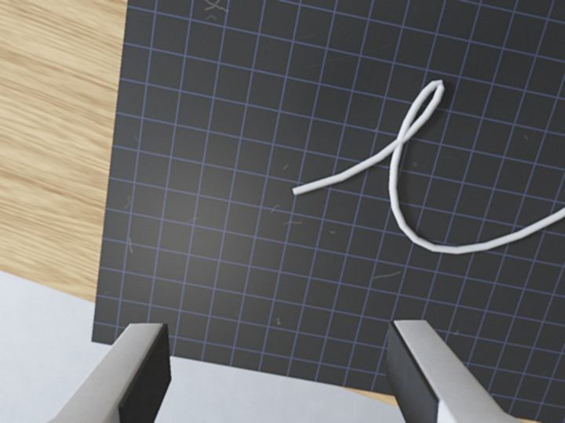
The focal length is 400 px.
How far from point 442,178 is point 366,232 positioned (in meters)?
0.073

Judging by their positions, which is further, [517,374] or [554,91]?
[517,374]

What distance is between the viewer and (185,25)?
0.300 m

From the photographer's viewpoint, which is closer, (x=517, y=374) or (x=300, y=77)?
(x=300, y=77)

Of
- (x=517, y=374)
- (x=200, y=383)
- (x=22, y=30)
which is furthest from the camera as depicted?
(x=200, y=383)

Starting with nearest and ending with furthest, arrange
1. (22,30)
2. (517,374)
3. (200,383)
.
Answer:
1. (22,30)
2. (517,374)
3. (200,383)

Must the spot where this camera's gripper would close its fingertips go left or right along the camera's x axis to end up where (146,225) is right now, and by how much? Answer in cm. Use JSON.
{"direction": "left", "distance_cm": 11.1}

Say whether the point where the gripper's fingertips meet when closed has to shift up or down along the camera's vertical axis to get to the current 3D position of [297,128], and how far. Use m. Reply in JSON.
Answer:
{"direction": "up", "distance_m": 0.107}

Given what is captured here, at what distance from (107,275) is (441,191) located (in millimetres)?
286

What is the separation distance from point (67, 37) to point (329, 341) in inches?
12.66

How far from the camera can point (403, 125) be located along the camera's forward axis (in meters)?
0.311

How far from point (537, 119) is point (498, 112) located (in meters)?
0.031

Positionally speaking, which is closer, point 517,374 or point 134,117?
point 134,117

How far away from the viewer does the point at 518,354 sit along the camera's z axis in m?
0.358

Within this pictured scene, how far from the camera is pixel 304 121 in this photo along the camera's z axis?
0.315 m

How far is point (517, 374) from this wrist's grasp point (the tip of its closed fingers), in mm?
338

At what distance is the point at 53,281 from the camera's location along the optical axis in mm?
344

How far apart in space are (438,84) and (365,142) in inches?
2.66

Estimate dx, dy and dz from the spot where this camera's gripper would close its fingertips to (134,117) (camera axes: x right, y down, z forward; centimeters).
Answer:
(-11.4, -11.4, 19.4)

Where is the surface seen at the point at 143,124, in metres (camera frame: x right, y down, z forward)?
(-0.108, -0.068, 0.315)

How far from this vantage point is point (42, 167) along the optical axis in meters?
0.323

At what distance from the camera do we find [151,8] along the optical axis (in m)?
0.297

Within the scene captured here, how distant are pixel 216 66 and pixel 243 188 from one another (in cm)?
9.5

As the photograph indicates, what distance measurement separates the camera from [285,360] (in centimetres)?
36.0

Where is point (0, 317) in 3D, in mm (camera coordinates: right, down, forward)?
(-805, 303, 1155)

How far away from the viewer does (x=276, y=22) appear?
299 mm

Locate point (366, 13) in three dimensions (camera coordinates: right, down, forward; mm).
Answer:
(61, -146, 298)
